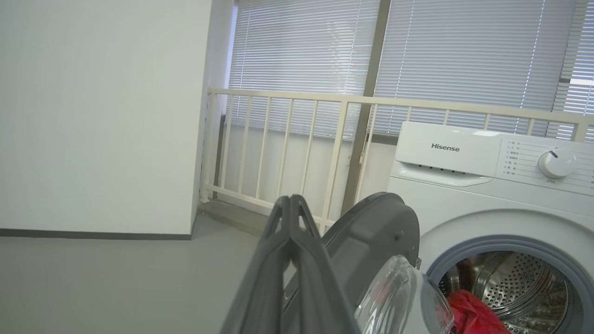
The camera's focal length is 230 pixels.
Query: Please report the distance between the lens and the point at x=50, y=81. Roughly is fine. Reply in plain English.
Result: Along the camera's viewing axis, the point at x=50, y=81 is 95 cm out.
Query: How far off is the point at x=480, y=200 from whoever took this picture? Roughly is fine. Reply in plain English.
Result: The point at x=480, y=200 appears at a camera distance of 41 cm.
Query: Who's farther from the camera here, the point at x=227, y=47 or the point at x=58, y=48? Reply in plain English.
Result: Between the point at x=227, y=47 and the point at x=58, y=48, the object deeper in the scene is the point at x=227, y=47.
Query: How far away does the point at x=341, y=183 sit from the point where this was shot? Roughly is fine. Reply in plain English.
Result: From the lens, the point at x=341, y=183 is about 127 cm away.
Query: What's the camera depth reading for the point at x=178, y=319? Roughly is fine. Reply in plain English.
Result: Looking through the camera, the point at x=178, y=319 is about 76 cm away.
